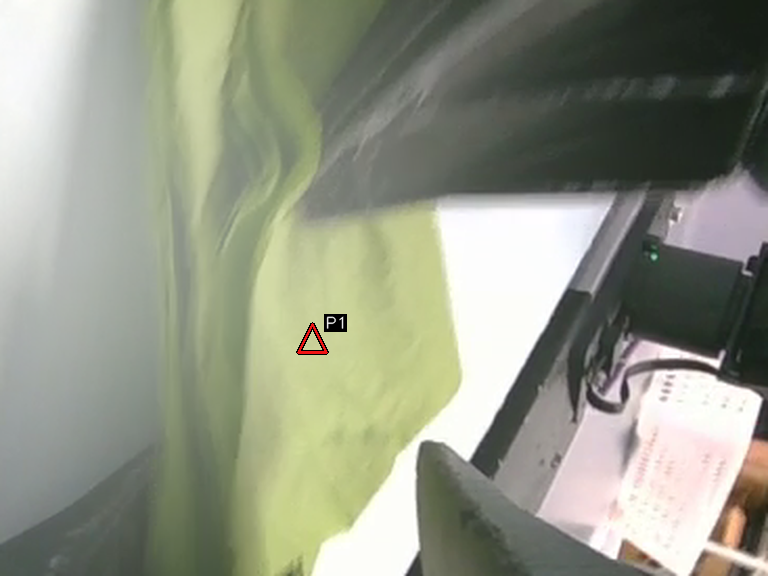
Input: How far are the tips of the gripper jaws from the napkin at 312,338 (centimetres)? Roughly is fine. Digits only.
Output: 3
